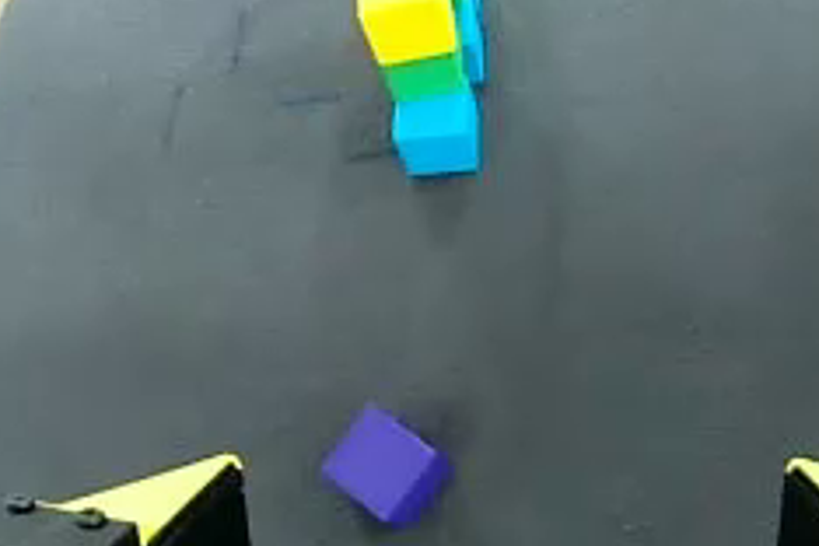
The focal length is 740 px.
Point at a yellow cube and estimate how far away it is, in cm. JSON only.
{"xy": [400, 1], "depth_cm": 25.0}
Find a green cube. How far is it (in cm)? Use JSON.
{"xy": [432, 78], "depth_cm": 28.6}
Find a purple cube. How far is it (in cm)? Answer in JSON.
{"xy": [386, 467], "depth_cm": 23.5}
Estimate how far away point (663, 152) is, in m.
0.311
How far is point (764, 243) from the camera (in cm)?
28.6
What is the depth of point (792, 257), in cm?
28.1
